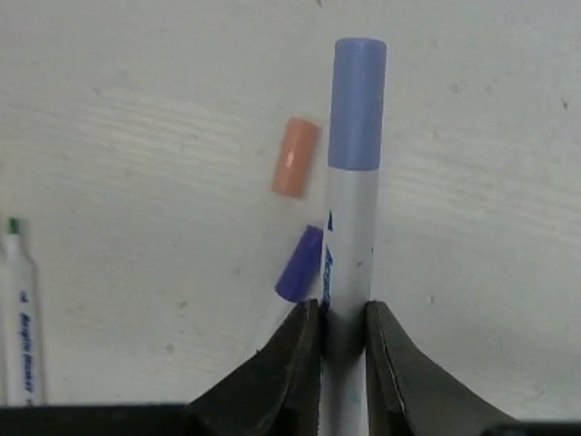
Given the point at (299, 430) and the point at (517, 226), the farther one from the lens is the point at (517, 226).
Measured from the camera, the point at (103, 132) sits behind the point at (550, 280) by 33 millimeters.
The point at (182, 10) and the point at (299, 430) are 210 millimeters apart.
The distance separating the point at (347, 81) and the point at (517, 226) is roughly 127 millimeters.
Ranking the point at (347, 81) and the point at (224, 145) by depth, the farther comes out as the point at (224, 145).
